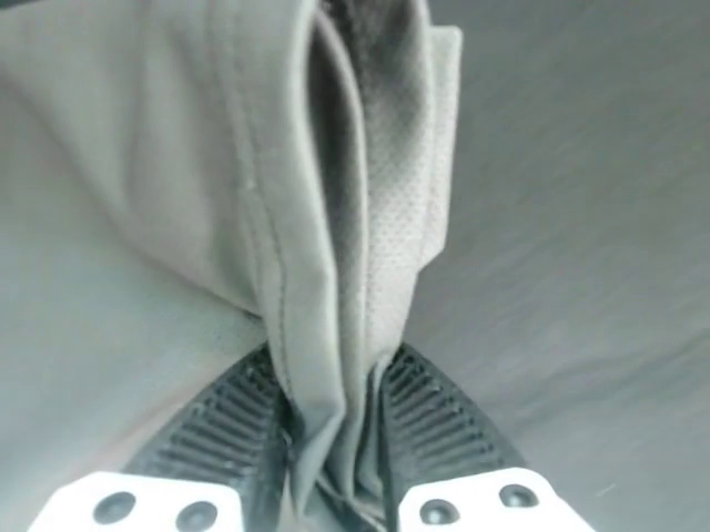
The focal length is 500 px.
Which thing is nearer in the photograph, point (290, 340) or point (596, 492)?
point (290, 340)

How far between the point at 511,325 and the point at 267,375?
9.8 cm

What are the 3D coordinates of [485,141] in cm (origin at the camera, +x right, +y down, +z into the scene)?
(4.1, -4.3, 17.1)

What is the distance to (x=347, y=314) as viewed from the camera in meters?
0.106

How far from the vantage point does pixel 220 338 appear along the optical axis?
141 mm

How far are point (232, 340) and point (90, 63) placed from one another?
8.0cm

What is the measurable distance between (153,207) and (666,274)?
0.560 feet

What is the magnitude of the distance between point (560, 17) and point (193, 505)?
18.6 centimetres

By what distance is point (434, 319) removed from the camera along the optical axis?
16.9cm

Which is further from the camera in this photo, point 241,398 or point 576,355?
point 576,355

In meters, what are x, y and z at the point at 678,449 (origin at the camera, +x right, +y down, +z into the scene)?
(0.113, 0.066, 0.180)

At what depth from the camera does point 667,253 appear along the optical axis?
18.0 cm

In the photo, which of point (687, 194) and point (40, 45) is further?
point (687, 194)

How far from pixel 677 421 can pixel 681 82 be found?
0.408 ft

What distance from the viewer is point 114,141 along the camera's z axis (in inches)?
5.10

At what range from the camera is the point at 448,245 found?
17.0 cm

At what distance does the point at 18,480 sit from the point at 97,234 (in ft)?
0.241

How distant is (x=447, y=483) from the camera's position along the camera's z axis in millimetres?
75

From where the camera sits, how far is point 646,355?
0.179 m

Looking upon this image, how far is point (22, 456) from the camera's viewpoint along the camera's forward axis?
14.1 cm

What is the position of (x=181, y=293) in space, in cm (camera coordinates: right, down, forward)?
(-5.2, 0.7, 14.0)
